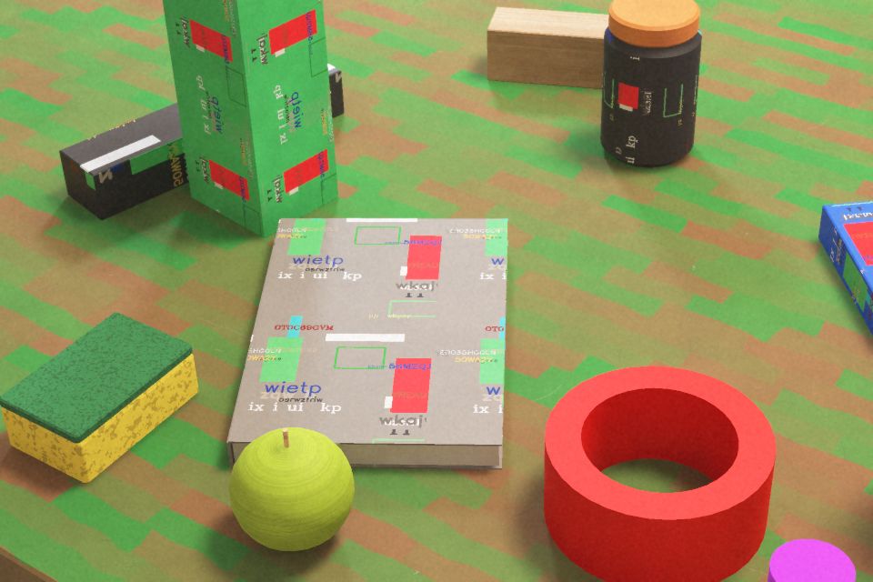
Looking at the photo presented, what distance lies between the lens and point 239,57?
91.7cm

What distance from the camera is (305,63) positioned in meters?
0.954

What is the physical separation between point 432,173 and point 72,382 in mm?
319

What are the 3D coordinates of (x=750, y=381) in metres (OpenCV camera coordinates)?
(0.174, 0.050, 0.864)

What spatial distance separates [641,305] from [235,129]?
268mm

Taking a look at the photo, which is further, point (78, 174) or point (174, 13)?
point (78, 174)

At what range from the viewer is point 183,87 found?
97.7 cm

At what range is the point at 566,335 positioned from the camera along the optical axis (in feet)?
2.960

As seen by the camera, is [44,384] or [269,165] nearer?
[44,384]

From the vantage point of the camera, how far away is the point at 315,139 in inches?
38.92

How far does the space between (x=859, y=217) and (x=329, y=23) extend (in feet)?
1.562

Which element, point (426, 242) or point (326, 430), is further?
point (426, 242)

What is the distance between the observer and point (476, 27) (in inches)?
47.96

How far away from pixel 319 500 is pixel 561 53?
0.491 metres

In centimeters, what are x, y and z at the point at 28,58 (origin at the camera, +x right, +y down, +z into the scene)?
(-31.3, -17.9, 120.0)

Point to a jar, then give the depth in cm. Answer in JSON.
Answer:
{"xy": [650, 81], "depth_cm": 100.0}

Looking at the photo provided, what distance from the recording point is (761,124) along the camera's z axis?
1087 mm

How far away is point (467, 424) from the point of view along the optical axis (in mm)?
816
